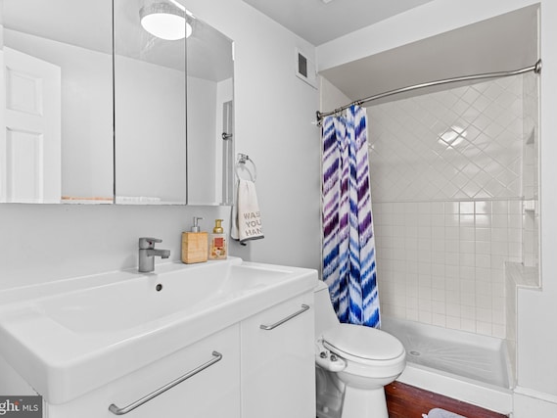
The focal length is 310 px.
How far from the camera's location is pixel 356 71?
88.1 inches

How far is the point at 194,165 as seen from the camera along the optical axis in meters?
1.41

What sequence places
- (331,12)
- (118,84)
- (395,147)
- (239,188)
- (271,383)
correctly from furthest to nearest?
(395,147)
(331,12)
(239,188)
(118,84)
(271,383)

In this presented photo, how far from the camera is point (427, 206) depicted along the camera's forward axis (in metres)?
2.54

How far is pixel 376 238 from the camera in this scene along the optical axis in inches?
111

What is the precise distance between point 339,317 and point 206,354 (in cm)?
150

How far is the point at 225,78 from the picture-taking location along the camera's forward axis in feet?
5.07

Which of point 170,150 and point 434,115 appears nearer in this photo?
point 170,150

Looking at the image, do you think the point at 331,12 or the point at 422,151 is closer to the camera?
the point at 331,12

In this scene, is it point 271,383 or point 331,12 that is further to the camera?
point 331,12

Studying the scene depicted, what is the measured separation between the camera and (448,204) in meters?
2.45

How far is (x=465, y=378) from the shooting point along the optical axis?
1659 millimetres

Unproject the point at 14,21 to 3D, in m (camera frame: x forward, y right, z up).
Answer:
(0.92, -0.77, 0.55)

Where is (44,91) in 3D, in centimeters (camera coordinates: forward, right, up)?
(96, -71, 36)

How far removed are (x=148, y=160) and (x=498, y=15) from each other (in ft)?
6.22

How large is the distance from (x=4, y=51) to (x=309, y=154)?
5.35ft

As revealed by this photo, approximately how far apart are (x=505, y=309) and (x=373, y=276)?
1142 millimetres

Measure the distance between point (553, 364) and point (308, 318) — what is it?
129 cm

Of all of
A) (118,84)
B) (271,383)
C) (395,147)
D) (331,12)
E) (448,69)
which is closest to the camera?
(271,383)

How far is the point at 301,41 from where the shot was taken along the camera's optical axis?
2107mm

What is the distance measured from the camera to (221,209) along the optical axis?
156 centimetres

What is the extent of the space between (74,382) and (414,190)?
2.62 m

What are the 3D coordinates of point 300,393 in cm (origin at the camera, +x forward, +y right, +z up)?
(111, 8, -66)
